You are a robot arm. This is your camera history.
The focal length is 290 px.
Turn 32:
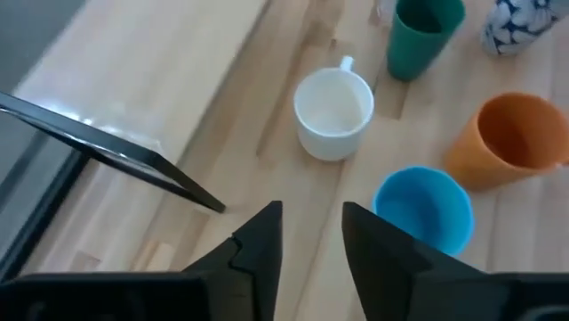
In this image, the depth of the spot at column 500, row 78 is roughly 17.5 inches.
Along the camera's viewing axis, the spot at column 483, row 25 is 17.7 inches out.
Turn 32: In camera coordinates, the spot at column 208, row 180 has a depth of 16.3 inches.
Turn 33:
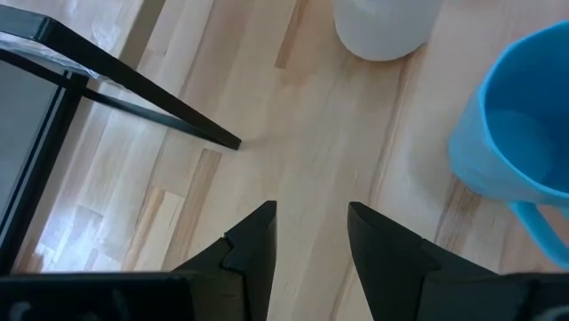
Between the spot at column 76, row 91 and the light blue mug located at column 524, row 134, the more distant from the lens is the spot at column 76, row 91.
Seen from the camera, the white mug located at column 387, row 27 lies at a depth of 8.3 inches.
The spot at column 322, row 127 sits 11.1 inches from the camera.
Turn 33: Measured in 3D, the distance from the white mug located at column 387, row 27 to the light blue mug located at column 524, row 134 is 5.3 inches.
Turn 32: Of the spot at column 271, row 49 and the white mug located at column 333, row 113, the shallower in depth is the white mug located at column 333, row 113.
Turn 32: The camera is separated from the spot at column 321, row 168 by 16.1 inches.
